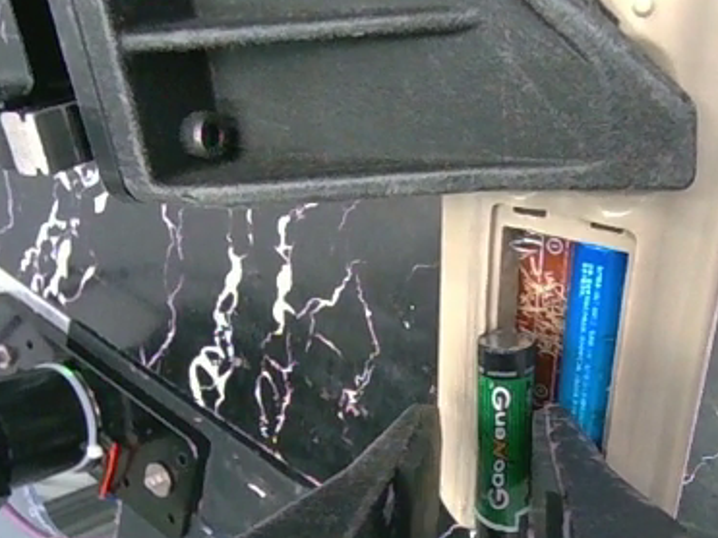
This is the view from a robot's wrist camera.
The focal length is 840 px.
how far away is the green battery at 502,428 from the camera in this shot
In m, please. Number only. 0.138
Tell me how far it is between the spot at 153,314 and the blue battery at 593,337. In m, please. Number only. 0.380
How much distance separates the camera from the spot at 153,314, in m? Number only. 0.483
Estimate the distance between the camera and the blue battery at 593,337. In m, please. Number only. 0.131
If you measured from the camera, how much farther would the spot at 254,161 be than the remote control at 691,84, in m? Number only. 0.024
